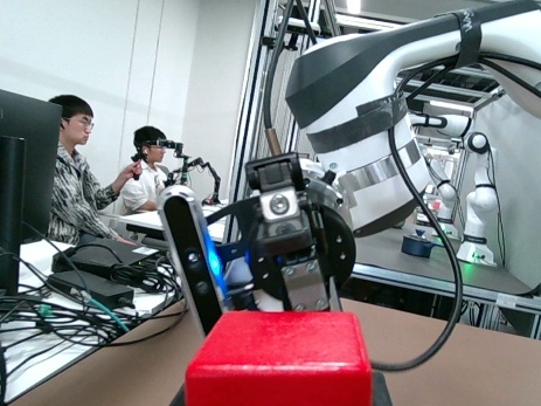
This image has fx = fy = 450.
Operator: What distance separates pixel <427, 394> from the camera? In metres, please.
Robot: 0.789 meters.
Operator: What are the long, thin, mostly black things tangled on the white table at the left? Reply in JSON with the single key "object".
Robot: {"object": "cables"}
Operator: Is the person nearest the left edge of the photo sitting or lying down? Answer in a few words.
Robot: Sitting
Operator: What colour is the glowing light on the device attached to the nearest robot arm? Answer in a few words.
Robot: Blue
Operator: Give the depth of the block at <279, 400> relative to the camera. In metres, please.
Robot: 0.116 meters.
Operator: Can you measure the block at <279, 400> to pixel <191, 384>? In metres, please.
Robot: 0.024 meters.
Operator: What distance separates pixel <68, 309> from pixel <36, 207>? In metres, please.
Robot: 0.331 meters.
